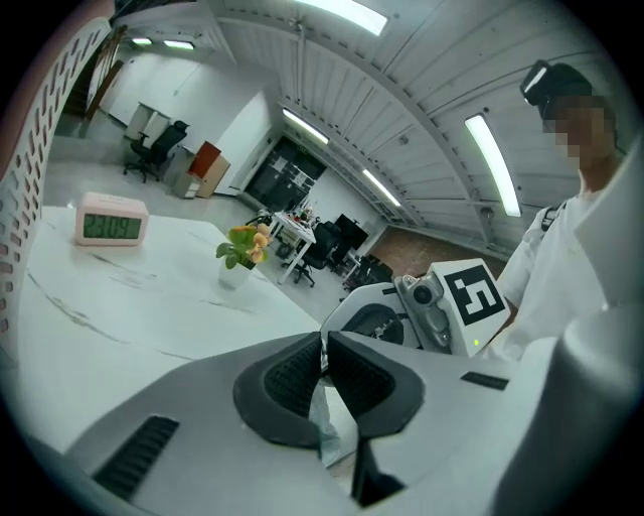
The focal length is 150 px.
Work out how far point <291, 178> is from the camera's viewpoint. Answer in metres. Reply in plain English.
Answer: It's about 4.12 metres away.
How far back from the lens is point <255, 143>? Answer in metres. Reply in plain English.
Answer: Approximately 3.01 metres.
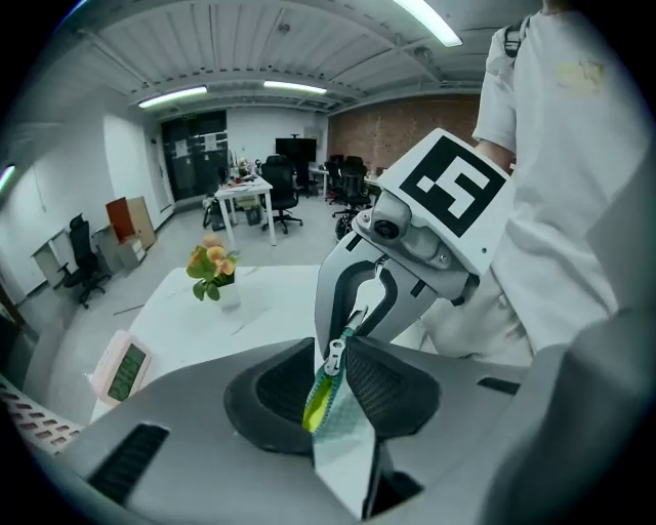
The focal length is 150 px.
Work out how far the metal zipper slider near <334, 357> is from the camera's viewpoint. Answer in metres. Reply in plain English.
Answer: It's about 0.12 metres away.
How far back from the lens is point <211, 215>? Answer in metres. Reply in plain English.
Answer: Approximately 2.19 metres.
